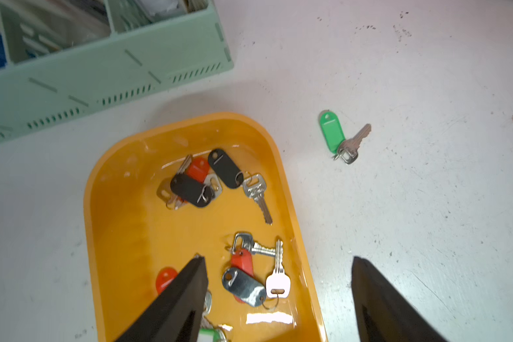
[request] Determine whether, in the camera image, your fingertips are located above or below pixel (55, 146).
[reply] below
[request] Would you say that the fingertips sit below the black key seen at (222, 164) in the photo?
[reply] yes
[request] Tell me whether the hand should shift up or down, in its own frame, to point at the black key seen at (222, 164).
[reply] down
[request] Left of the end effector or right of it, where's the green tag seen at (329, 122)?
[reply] right
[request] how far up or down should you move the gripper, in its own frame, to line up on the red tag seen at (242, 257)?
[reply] down by 11.1 centimetres
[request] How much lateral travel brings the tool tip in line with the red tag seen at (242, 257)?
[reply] left by 3.6 centimetres
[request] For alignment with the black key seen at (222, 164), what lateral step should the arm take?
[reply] left by 6.0 centimetres
